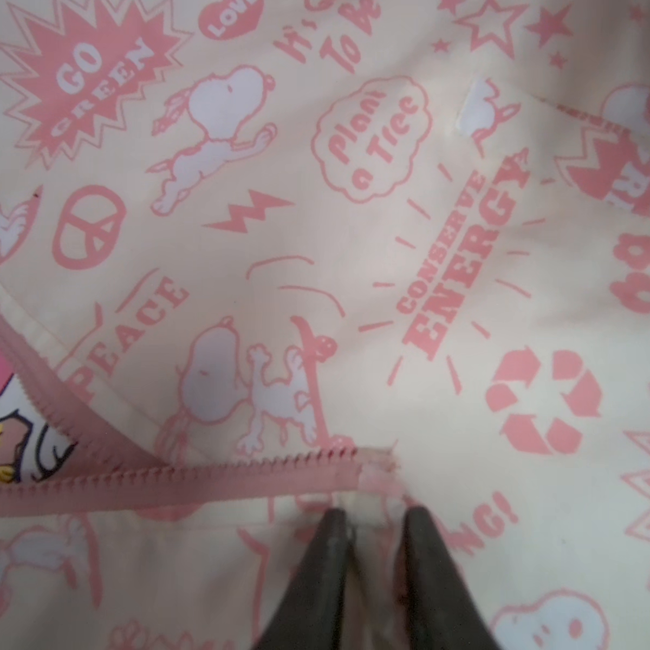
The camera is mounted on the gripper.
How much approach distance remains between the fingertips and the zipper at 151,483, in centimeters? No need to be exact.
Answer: 1 centimeter.
